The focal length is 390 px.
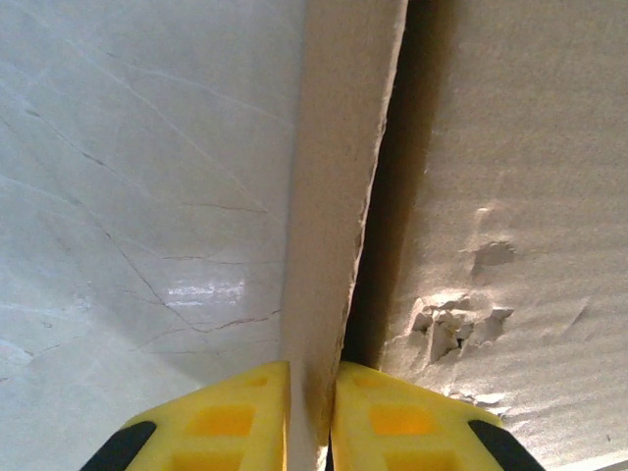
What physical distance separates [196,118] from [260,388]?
69 mm

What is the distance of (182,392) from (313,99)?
10.8 centimetres

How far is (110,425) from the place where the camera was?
0.132 meters

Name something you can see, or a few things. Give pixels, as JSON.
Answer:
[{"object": "paper box", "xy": [510, 196]}]

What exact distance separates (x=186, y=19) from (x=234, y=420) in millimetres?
90

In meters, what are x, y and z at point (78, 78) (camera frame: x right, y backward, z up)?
(-0.054, -0.090, 0.037)

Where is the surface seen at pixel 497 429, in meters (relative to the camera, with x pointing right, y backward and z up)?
(0.030, -0.061, -0.031)

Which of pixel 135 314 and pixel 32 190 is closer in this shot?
pixel 32 190

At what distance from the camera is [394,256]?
0.084m

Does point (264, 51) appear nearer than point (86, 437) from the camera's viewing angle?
Yes

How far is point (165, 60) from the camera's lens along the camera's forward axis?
0.094m

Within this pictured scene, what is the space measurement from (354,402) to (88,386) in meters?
0.097

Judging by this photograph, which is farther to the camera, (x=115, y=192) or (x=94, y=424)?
(x=94, y=424)

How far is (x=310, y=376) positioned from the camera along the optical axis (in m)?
0.097

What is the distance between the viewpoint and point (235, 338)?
0.132 meters

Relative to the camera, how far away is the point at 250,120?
0.105 m

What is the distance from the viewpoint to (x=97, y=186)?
10.1 centimetres

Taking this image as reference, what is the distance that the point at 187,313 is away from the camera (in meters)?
0.123
